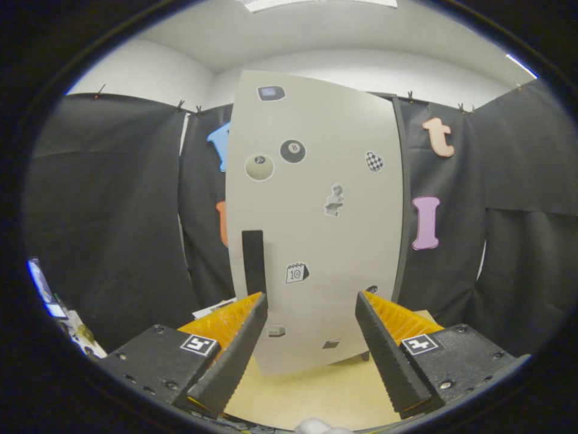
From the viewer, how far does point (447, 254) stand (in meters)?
0.814

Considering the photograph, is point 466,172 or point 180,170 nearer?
point 466,172

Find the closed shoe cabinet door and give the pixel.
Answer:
(326, 242)

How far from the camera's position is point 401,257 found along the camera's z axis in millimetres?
391

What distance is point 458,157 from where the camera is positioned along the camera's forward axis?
0.761m

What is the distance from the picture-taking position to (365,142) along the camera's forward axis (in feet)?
1.114

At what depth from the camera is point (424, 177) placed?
83.6cm

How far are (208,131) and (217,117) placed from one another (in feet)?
0.372

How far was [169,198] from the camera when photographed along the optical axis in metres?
0.996

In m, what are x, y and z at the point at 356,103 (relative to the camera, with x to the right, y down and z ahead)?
(0.130, -0.271, 0.327)

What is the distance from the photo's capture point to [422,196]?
2.762ft

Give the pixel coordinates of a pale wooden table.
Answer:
[314,395]

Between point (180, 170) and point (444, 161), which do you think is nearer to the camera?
point (444, 161)

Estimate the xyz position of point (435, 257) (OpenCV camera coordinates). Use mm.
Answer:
(788, 244, 837)

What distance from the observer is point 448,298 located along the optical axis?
81.3 centimetres

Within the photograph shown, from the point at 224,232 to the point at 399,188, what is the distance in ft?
2.947

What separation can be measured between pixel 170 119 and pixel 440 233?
5.807 ft

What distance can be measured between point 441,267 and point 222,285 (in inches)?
50.06
